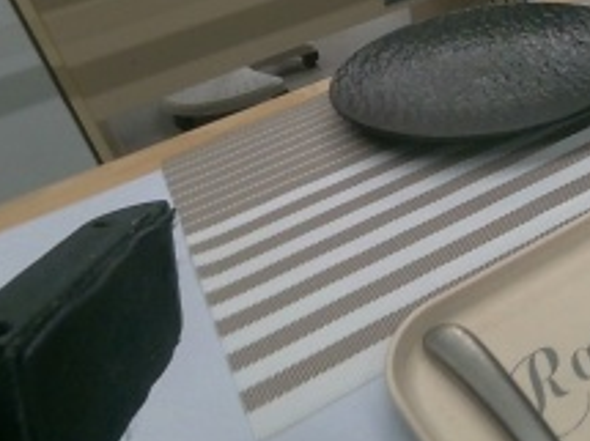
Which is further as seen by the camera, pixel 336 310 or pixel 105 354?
pixel 336 310

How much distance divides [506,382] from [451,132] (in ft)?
0.521

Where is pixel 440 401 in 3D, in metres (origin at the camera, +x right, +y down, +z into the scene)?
(0.051, 0.063, 0.204)

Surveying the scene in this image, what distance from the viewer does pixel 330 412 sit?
0.218m

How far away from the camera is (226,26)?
1.414m

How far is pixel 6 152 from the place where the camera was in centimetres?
136.3

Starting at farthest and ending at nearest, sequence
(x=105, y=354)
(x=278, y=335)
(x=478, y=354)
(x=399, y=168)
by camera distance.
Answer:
(x=399, y=168)
(x=278, y=335)
(x=478, y=354)
(x=105, y=354)

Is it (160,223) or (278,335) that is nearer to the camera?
(160,223)

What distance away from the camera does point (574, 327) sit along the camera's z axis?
0.689ft

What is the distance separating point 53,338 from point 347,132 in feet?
1.113

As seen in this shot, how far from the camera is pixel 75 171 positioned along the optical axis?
1.435 meters

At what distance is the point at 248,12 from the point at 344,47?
85.5cm

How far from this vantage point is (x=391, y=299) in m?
0.254

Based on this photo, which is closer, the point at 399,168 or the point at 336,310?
the point at 336,310

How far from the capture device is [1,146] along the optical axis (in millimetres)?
1356

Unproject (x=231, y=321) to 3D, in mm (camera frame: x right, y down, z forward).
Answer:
(-27, 45, 274)

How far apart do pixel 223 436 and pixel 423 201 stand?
0.492 feet

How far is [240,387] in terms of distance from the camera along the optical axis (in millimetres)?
241

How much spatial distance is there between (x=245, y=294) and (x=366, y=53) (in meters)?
0.230

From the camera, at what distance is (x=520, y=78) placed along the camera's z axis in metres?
0.366

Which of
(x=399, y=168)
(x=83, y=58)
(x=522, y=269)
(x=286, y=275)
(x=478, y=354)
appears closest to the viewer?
(x=478, y=354)

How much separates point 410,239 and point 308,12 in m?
1.292

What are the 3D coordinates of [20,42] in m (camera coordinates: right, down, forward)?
(-0.548, -0.364, 1.273)
